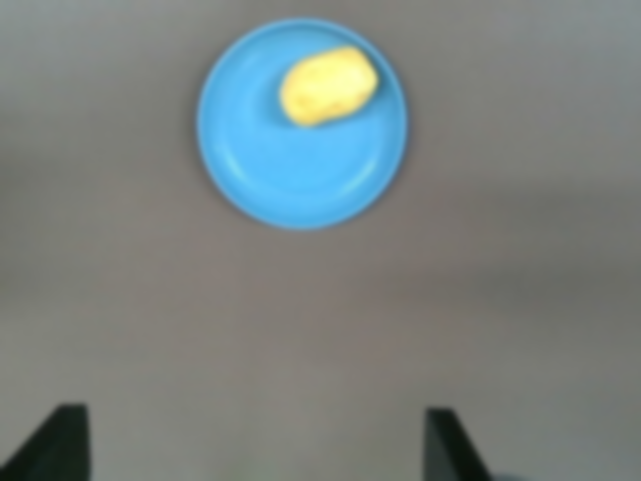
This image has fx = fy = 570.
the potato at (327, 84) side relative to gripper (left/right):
right
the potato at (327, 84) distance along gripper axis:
0.359 m
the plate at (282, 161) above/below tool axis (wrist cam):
up 0.064 m
